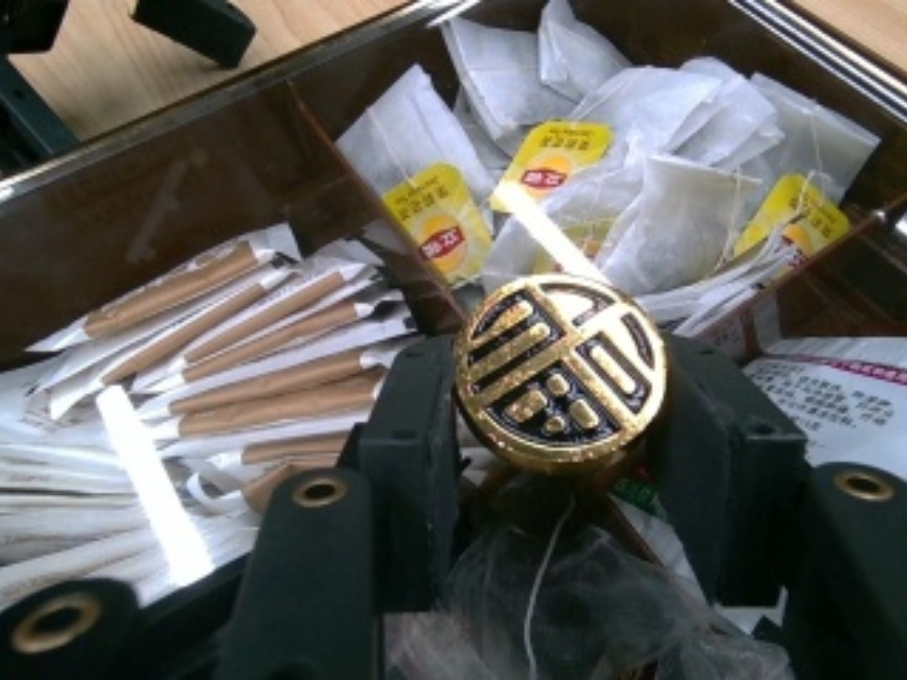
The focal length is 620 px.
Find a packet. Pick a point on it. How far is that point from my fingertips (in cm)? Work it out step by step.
Where the fingertips would meet: at (552, 375), depth ≈ 11.2 cm
Packet: at (222, 262), depth ≈ 15.8 cm
Forward = object depth - fingertip depth = 15.8 - 11.2 = 4.6 cm
Right of the fingertips ≈ -8.1 cm
Down from the fingertips ≈ -2.6 cm
Straight-line distance = sqrt(forward^2 + right^2 + down^2) = sqrt(4.6^2 + (-8.1)^2 + (-2.6)^2) = 9.7 cm
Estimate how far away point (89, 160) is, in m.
0.149
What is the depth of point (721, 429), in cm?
7.3
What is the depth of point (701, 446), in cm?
7.8
